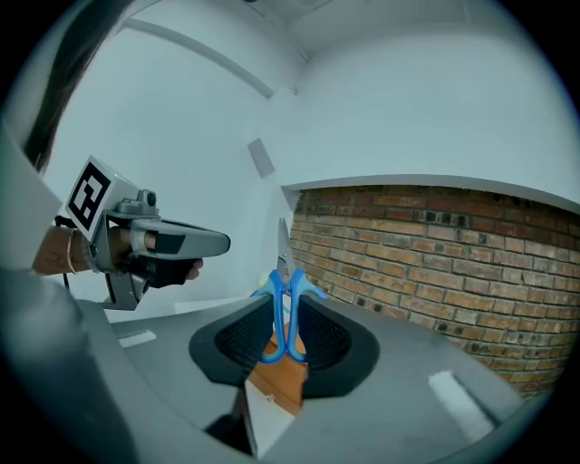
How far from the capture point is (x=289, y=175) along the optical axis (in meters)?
0.769

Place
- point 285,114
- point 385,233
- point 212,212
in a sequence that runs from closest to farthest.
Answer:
point 385,233 < point 212,212 < point 285,114

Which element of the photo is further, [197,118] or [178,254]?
[197,118]

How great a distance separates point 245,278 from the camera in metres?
0.723

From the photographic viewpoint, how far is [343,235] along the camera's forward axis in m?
0.654

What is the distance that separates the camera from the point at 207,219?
673 millimetres

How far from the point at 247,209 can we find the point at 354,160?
64.3cm

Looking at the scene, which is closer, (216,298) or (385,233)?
(385,233)

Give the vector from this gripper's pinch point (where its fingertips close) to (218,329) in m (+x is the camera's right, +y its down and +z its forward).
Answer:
(-0.027, -0.005, -0.054)

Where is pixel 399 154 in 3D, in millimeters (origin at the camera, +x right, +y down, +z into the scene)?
(410, -280, 392)

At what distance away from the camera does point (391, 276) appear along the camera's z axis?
476mm

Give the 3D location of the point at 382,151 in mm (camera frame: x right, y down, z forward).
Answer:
(368, -306, 435)

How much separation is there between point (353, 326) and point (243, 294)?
31.05 inches

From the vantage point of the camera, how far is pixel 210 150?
0.639 metres

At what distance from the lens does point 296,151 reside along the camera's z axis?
757mm

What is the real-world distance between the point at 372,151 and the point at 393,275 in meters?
0.515

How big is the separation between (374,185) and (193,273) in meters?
0.738

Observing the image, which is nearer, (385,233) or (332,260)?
(385,233)

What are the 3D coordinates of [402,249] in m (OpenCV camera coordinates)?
(0.465, 0.084, 0.464)

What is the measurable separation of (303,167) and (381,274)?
2.136ft

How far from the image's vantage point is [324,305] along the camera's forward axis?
0.080 m

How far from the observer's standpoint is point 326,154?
613mm

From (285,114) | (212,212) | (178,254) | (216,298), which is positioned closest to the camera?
(178,254)

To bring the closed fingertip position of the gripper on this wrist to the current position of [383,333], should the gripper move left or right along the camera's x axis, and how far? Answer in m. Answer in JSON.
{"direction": "right", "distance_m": 0.051}

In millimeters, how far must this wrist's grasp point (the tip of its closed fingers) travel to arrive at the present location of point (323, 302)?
36

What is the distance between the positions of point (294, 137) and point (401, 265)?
92.4 centimetres

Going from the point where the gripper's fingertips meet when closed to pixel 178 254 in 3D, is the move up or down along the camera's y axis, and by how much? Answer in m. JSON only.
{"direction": "up", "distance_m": 0.029}
